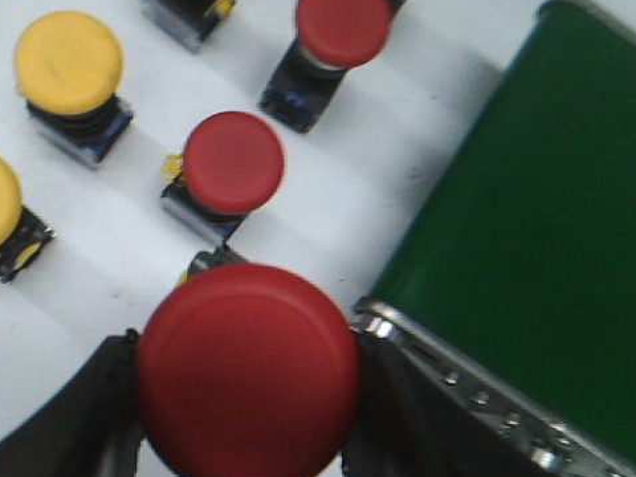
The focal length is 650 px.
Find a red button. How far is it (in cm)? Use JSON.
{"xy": [249, 382], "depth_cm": 11.1}
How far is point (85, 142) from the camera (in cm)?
27.7
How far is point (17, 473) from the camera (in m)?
0.073
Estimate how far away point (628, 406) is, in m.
0.248
